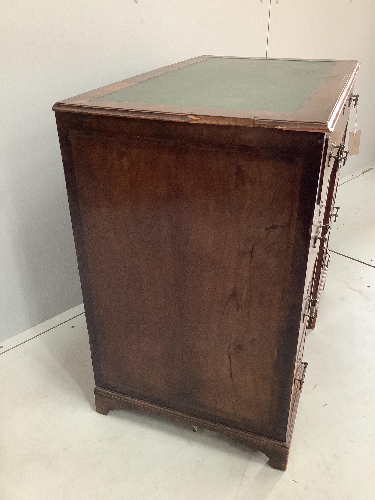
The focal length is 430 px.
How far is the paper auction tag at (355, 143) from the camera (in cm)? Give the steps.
Endpoints: (356, 130), (354, 154)
True size: about 10.3 cm
Apparent size = sqrt((356 - 354)^2 + (154 - 130)^2) = 24 px
Depth = focal length * true size / apparent size = 430 * 10.3 / 24 = 184.5 cm
